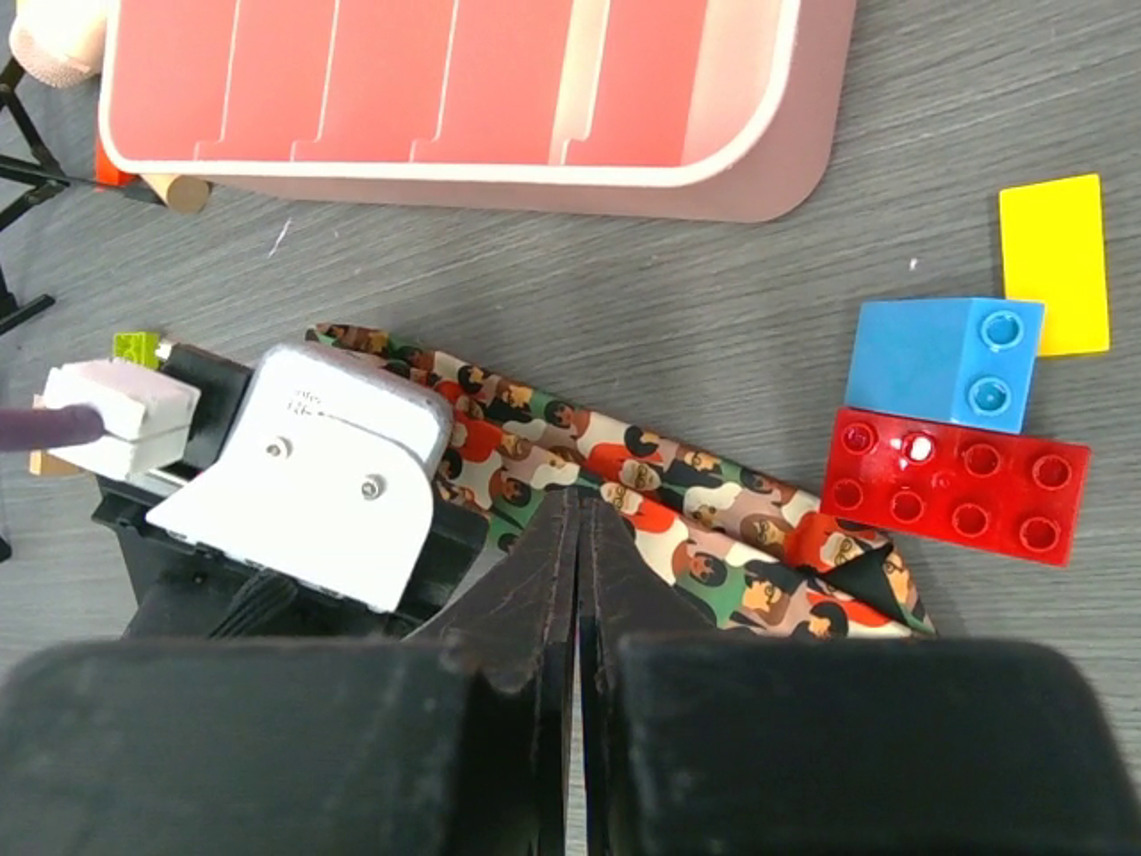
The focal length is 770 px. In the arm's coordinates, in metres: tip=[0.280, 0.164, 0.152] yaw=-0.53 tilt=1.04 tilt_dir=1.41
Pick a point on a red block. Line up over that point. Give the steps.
Red block: pixel (963, 485)
Spot straight below the gripper: (787, 497)
Offset right in the image ≈ 0.058 m
Offset up in the image ≈ 0.006 m
Image right, in the arm's axes = (cos(yaw), sin(yaw)) = (cos(-0.53), sin(-0.53)) = (0.863, -0.506)
Image up, in the arm's axes = (-sin(yaw), cos(yaw)) = (0.506, 0.863)
Move = offset right × image right + offset up × image up = 0.058 × (0.863, -0.506) + 0.006 × (0.506, 0.863) = (0.053, -0.024) m
Target = tip + move = (0.280, 0.164) + (0.053, -0.024) = (0.333, 0.140) m
Length of the move = √(0.053² + (-0.024)²) = 0.058 m
Lined up already (within 0.02 m)? 0.058 ≥ 0.02, so no
